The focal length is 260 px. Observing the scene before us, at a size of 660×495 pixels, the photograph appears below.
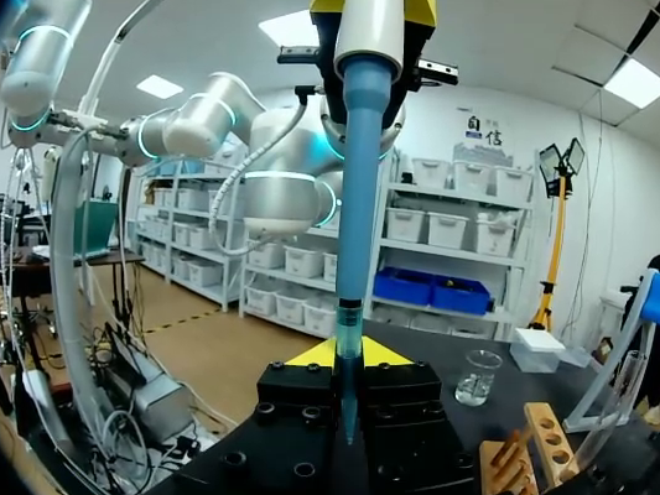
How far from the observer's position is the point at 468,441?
24.3cm

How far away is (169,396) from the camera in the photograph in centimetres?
72.4

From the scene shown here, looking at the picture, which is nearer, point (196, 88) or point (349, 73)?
point (349, 73)

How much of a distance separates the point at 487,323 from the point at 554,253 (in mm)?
896

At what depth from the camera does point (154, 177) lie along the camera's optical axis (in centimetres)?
310.3

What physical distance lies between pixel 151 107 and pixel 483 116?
16.898 feet

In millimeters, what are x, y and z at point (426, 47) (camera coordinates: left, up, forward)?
(-794, 1733, 1652)

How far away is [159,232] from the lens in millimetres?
3051

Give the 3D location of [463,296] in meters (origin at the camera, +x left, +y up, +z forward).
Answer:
(-0.896, -0.335, 1.579)

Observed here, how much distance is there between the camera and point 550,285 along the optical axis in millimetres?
1292

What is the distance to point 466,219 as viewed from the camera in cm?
161.3

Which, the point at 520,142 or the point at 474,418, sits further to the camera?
the point at 520,142

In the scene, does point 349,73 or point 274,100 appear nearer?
point 349,73

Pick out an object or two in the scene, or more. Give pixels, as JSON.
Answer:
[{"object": "beaker", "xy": [478, 378]}, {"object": "tube", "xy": [348, 339]}]

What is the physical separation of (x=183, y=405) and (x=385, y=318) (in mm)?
1697

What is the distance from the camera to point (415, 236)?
183.4 cm

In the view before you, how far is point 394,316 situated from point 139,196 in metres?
4.14

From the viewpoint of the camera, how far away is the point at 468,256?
5.355 ft
